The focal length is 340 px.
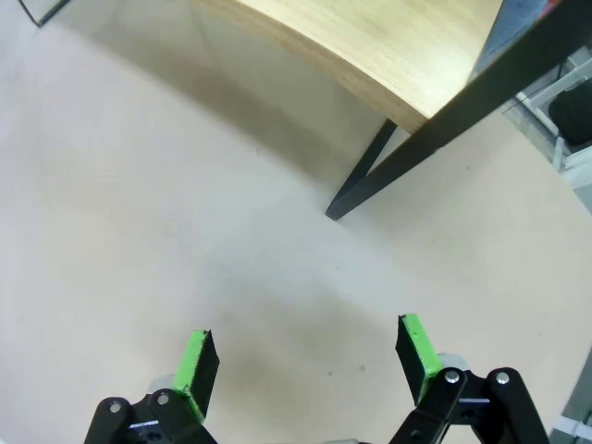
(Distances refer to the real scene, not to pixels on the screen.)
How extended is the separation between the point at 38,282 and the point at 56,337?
5.0cm

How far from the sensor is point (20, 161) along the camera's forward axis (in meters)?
0.239

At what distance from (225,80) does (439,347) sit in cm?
30.6

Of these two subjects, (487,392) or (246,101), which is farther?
(246,101)

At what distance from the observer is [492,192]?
0.968ft

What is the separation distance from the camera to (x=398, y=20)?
4.60 inches

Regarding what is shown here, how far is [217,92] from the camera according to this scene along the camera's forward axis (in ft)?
0.896

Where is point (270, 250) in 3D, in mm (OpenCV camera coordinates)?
(-20, 17, 259)

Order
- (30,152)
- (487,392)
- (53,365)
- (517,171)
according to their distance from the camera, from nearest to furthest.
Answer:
1. (487,392)
2. (53,365)
3. (30,152)
4. (517,171)

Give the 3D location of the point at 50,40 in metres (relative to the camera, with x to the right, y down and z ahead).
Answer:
(-0.279, -0.214, 0.260)

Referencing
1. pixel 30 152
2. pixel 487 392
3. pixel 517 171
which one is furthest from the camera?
pixel 517 171

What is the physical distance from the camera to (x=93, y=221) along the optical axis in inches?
9.59

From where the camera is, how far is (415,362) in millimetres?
106

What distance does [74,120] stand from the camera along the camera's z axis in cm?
25.2

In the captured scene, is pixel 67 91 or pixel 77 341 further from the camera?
pixel 67 91

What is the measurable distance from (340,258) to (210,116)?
163 mm

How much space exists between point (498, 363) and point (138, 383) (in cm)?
33.2

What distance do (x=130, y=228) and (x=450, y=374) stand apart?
0.245 metres

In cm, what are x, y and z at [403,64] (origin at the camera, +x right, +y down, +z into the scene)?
(4.1, -6.3, 11.3)

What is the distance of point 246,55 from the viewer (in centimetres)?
28.2

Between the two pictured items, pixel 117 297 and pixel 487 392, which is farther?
pixel 117 297

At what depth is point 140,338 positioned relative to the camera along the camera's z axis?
23.6 centimetres

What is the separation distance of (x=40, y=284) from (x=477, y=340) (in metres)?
0.402
